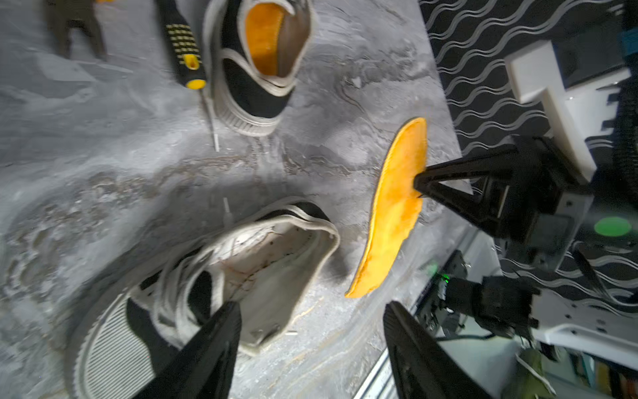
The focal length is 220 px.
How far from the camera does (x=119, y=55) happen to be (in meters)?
0.207

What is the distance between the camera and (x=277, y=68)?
262mm

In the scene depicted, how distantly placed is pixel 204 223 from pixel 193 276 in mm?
92

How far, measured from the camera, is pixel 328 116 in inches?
13.41

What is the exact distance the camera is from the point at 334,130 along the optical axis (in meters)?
0.345

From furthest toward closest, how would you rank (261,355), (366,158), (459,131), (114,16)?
(459,131) → (366,158) → (261,355) → (114,16)

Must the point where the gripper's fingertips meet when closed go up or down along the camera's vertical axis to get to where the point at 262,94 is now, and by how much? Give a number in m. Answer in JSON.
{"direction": "up", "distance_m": 0.133}

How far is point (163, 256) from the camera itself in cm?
20.2

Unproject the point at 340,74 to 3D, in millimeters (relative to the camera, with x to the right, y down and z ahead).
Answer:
(42, -173, 360)

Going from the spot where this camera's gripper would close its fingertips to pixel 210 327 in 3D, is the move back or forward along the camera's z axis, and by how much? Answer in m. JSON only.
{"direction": "back", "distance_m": 0.018}

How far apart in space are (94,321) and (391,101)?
0.478m

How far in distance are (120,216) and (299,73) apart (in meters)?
0.262

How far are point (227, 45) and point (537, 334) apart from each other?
0.525 metres

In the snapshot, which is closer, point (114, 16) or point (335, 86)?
point (114, 16)

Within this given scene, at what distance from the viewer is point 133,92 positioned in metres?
0.212

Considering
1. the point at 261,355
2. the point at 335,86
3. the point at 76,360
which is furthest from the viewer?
the point at 335,86

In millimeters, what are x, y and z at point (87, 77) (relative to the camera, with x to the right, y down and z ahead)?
(-198, -91, 194)

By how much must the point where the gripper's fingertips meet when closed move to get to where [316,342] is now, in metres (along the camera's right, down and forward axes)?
(0.004, 0.145, 0.208)

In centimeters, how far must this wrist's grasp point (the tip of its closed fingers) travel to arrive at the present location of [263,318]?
13.5

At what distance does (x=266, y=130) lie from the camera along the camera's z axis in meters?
0.252

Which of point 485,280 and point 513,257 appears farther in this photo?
point 485,280

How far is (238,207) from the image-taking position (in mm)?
258

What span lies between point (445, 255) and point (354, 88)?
38.9cm

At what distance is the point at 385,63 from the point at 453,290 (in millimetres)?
433

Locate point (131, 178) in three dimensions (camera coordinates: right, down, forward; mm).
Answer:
(-169, -9, 206)

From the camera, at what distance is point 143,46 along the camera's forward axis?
218 millimetres
